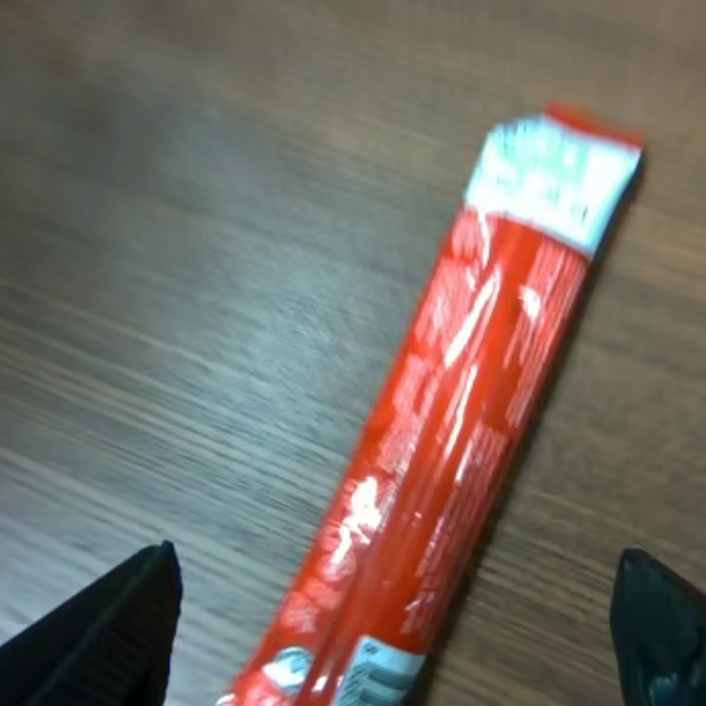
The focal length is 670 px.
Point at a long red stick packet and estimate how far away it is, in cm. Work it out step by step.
Pixel: (467, 430)
Edges: (379, 397), (514, 461)
Span in the image = √((514 − 379)² + (461 − 397)²) = 149 px
True span ≈ 2.9 cm
Depth = focal length × true span / span in the image = 670 × 2.9 / 149 = 13.0 cm
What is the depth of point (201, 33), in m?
0.17
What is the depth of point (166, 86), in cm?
17.1
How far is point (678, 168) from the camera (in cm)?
14.4
